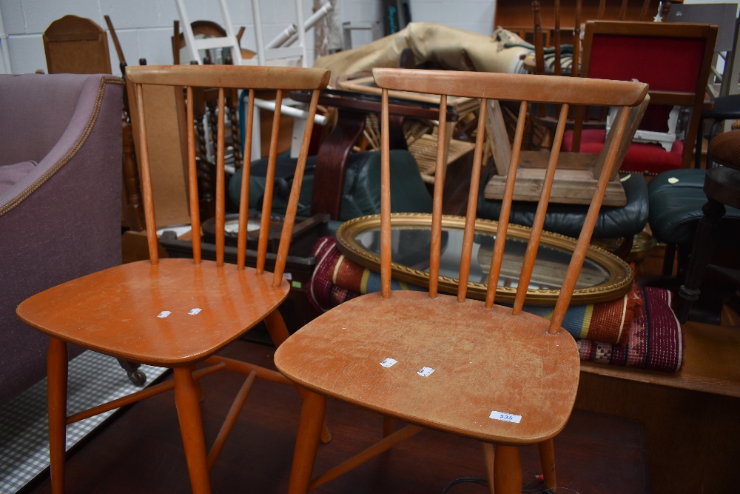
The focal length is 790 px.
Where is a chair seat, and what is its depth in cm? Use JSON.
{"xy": [454, 355], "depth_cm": 103.5}
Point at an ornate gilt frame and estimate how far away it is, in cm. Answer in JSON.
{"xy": [476, 288], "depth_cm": 137.4}
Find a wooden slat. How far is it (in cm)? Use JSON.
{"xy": [513, 86], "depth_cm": 113.2}
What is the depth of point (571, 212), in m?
1.757
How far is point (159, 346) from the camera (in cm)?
103.5
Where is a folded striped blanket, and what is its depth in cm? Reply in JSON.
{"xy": [589, 323], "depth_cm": 138.4}
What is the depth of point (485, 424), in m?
0.911
